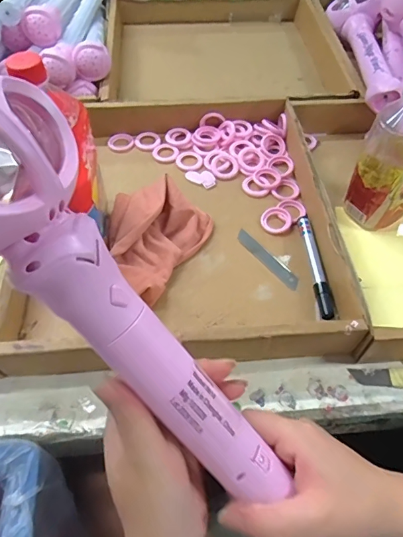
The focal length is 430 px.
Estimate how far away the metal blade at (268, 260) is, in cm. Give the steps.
Opposite edges: (238, 232), (297, 286)
Real size across the view ≈ 9.4 cm
Size in pixels = √((297 − 238)² + (286 − 232)²) = 80 px
Distance = focal length × real size / size in pixels = 430 × 9.4 / 80 = 50.5 cm
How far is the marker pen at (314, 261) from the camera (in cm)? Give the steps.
Opposite edges: (304, 215), (330, 320)
Real size across the view ≈ 12.3 cm
Size in pixels = √((330 − 304)² + (320 − 215)²) = 108 px
Distance = focal length × real size / size in pixels = 430 × 12.3 / 108 = 49.0 cm
